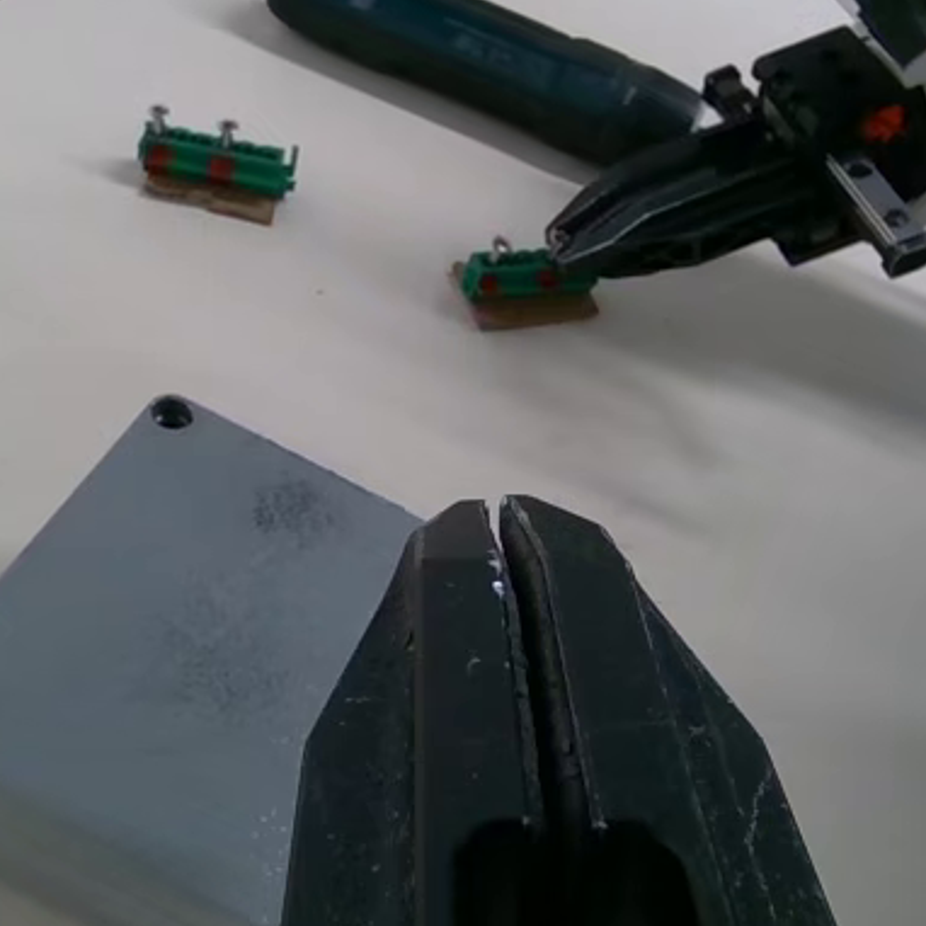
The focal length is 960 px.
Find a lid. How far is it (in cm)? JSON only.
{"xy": [175, 629], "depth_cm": 15.7}
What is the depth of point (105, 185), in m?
0.301
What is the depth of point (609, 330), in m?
0.322
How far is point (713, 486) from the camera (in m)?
0.289
